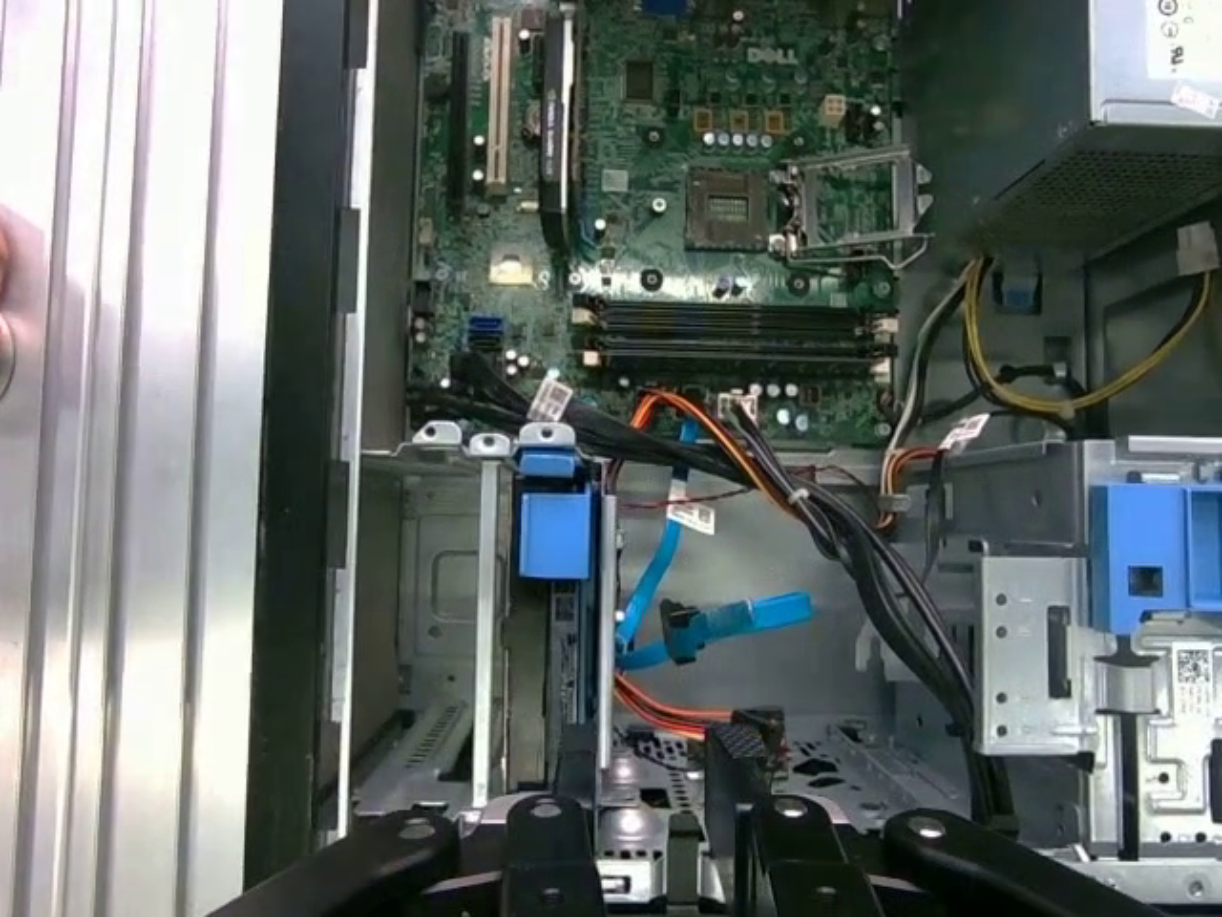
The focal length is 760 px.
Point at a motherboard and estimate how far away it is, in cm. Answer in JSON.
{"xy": [669, 199], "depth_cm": 38.6}
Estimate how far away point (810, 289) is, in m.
0.385
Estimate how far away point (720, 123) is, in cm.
38.8
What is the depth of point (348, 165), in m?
0.228
